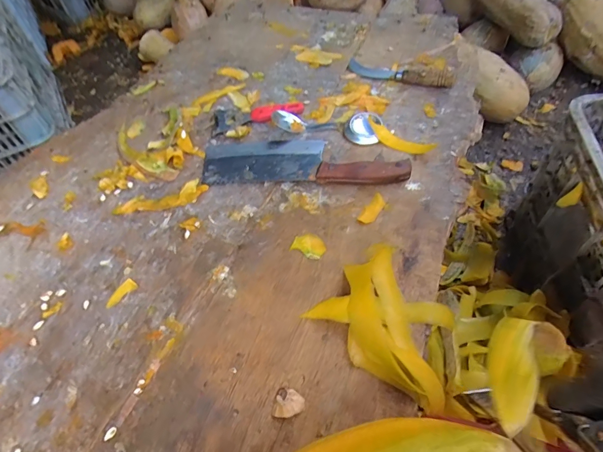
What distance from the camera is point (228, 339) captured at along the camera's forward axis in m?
0.39

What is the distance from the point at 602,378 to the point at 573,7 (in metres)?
0.67

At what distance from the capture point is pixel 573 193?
19.77 inches

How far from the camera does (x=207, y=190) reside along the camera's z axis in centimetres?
50.3

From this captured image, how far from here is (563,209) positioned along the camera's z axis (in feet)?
1.70

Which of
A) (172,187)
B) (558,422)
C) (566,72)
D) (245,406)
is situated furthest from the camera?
(566,72)

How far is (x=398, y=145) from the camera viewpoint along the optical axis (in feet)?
1.74

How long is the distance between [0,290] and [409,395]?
1.508 ft

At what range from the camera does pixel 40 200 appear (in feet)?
1.63

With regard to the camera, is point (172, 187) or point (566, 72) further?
point (566, 72)

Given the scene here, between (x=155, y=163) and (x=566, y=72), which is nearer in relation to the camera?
(x=155, y=163)

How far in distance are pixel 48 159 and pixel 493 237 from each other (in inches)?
29.93

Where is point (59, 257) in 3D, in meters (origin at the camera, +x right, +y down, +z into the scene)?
(-0.294, 0.038, 0.452)

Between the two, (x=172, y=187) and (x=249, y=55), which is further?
(x=249, y=55)

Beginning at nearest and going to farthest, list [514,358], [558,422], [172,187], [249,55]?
[514,358] < [558,422] < [172,187] < [249,55]

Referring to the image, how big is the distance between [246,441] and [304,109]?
0.45 meters

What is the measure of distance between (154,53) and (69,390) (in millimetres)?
862

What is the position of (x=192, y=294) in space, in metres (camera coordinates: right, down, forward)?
(-0.124, 0.077, 0.424)

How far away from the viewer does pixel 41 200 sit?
1.633 feet

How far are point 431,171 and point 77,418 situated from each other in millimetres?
482

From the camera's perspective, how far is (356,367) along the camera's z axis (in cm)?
36.5

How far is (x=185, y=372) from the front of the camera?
14.61 inches

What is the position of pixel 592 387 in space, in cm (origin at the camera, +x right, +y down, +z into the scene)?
(18.4, 10.2, 23.6)
